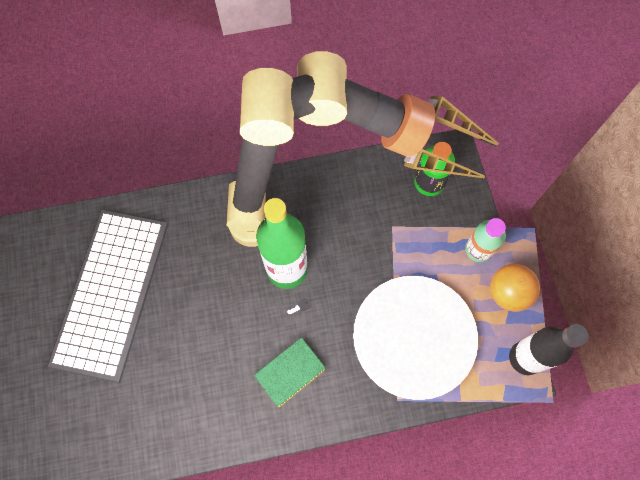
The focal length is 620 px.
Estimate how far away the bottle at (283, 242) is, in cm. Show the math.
True size ≈ 7.2 cm
Edges: (259, 250), (304, 236)
Size in pixels = √((304 - 259)² + (250 - 236)²) = 47 px
Distance from the camera = focal length · true size / size in pixels = 620 · 7.2 / 47 = 95.0 cm
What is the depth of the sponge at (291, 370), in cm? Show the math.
True size ≈ 10.1 cm
Edges: (266, 391), (313, 353)
Size in pixels = √((313 - 266)² + (391 - 353)²) = 60 px
Distance from the camera = focal length · true size / size in pixels = 620 · 10.1 / 60 = 104.4 cm
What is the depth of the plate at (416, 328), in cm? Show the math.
True size ≈ 21.5 cm
Edges: (416, 276), (416, 399)
Size in pixels = 399 - 276 = 123 px
Distance from the camera = focal length · true size / size in pixels = 620 · 21.5 / 123 = 108.4 cm
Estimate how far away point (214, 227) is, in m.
1.164
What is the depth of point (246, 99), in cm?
74.1
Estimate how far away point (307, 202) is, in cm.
117.9
